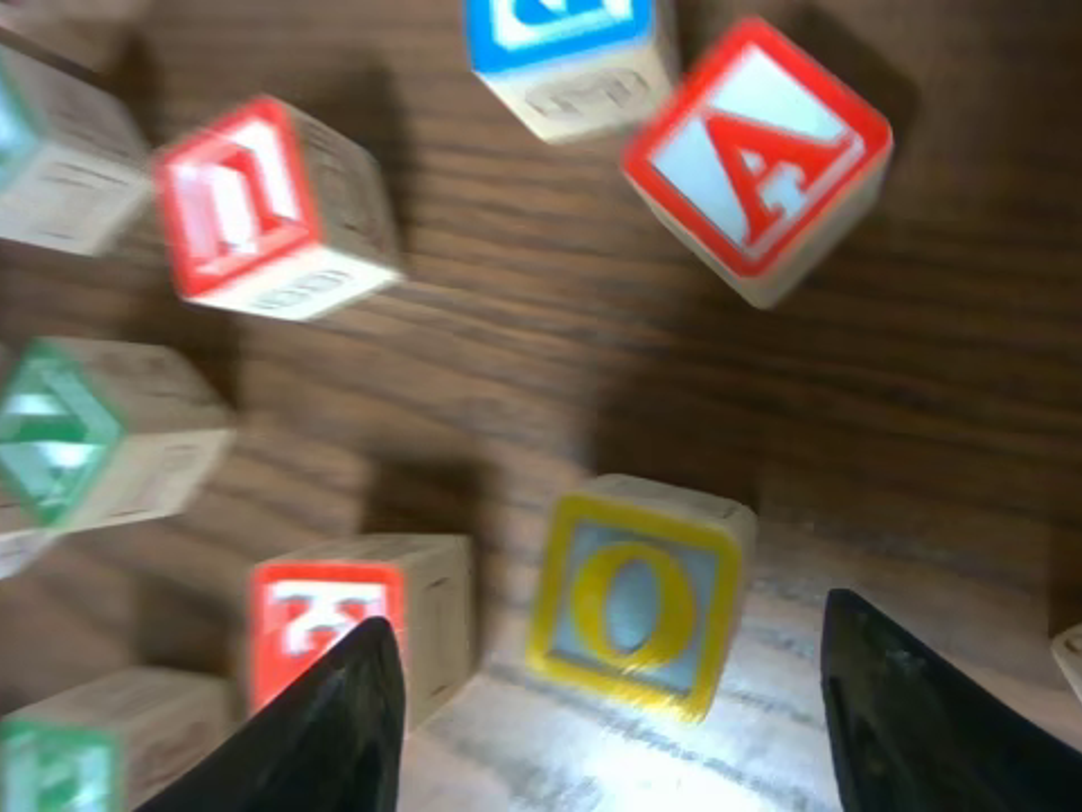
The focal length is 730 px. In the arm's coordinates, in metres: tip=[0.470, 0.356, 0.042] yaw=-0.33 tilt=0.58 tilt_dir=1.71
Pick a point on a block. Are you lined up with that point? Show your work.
Block: at (756, 165)
Going straight down, the gripper lands at: (618, 642)
Offset right in the image ≈ 0.022 m
Offset up in the image ≈ 0.070 m
Image right, in the arm's axes = (cos(yaw), sin(yaw)) = (cos(-0.33), sin(-0.33)) = (0.946, -0.324)
Image up, in the arm's axes = (-sin(yaw), cos(yaw)) = (0.324, 0.946)
Move = offset right · image right + offset up · image up = 0.022 · (0.946, -0.324) + 0.070 · (0.324, 0.946) = (0.043, 0.059) m
Goal = tip + move = (0.470, 0.356) + (0.043, 0.059) = (0.513, 0.415) m
Length of the move = √(0.043² + 0.059²) = 0.073 m
Lined up (within 0.02 m)? 0.073 ≥ 0.02, so no
